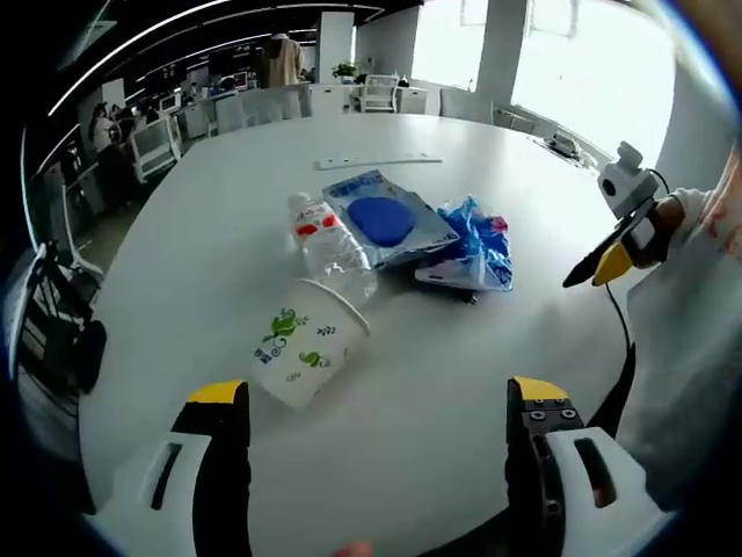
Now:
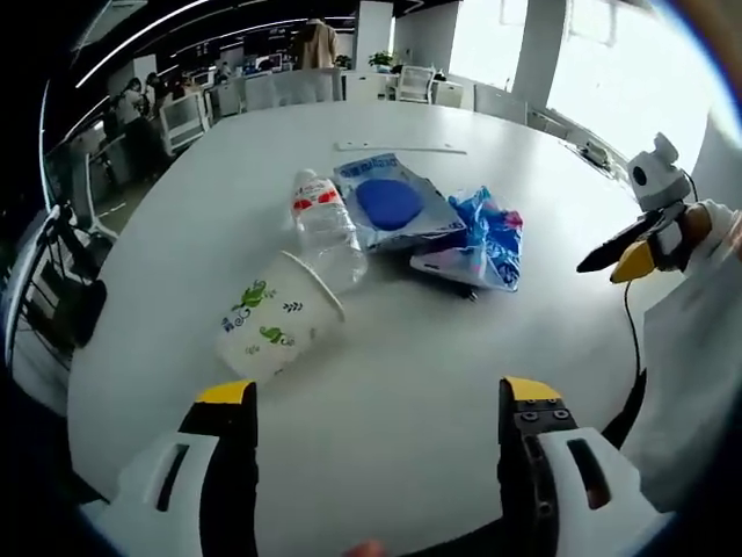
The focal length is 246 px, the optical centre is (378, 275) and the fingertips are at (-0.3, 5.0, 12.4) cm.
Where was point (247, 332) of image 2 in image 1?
[286, 360]
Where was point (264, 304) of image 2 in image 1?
[299, 332]
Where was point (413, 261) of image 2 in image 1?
[417, 274]
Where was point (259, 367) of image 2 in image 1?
[299, 391]
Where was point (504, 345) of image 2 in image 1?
[507, 344]
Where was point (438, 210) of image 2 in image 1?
[431, 223]
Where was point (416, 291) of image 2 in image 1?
[422, 301]
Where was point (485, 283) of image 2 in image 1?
[484, 286]
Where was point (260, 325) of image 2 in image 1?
[298, 352]
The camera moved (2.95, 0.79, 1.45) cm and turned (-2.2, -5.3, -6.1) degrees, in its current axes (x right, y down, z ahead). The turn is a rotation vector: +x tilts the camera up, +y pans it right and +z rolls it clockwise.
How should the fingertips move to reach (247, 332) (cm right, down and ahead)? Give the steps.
In image 1: (286, 360)
Lens distortion: too large to triangulate
Depth ~ 13.0 cm
Right of the camera ~ -7.9 cm
Down from the camera ~ 3.4 cm
Offset = (right, down, depth) - fingertips = (-7.9, 3.4, 13.0) - (-0.3, 5.0, 12.4) = (-7.6, -1.6, 0.6) cm
Is that point where the fingertips would close? no
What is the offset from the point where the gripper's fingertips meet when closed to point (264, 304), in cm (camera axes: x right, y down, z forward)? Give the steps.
In image 1: (299, 332)
Lens distortion: too large to triangulate
Depth ~ 13.9 cm
Right of the camera ~ -7.0 cm
Down from the camera ~ 1.8 cm
Offset = (right, down, depth) - fingertips = (-7.0, 1.8, 13.9) - (-0.3, 5.0, 12.4) = (-6.7, -3.2, 1.5) cm
Is that point where the fingertips would close? no
